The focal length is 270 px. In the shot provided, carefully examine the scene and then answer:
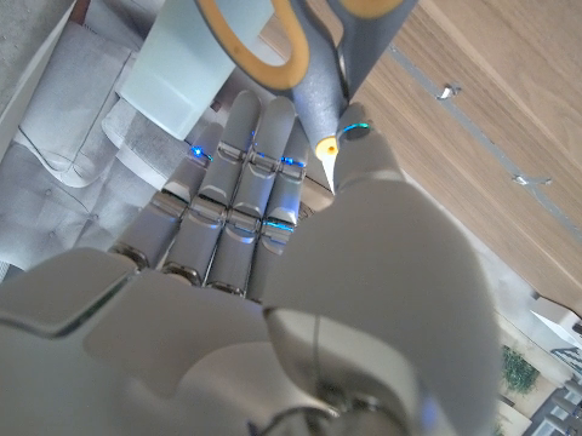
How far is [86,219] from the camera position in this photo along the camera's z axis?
0.594m

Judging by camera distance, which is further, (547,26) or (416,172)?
(416,172)

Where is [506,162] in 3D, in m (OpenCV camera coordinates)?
(0.295, -0.070, 0.403)

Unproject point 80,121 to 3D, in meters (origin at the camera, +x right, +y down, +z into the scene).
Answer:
(-0.480, -0.203, 0.581)

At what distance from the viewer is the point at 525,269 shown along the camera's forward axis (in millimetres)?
712

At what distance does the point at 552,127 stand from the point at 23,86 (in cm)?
101.0

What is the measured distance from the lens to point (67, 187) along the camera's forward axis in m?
0.567

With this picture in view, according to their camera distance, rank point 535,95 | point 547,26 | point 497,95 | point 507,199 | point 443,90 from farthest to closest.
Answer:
1. point 507,199
2. point 443,90
3. point 497,95
4. point 535,95
5. point 547,26

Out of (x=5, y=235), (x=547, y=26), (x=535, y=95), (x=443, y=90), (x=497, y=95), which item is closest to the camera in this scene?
(x=547, y=26)

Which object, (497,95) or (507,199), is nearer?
(497,95)

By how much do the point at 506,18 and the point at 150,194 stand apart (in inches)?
24.70

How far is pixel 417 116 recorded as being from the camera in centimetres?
45.0

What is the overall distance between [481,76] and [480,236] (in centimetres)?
52.8

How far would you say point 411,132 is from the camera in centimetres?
50.2

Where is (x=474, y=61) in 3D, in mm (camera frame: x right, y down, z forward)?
(184, -146, 295)

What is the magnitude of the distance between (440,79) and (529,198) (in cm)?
23.6

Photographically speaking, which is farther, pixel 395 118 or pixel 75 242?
pixel 75 242

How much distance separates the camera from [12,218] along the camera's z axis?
54.9 cm

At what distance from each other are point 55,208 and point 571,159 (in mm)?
880

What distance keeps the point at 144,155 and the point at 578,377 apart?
1355mm

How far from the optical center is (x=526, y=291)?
2.643 ft

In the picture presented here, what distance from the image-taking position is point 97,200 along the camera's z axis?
59.1 centimetres

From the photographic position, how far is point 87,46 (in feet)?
1.889
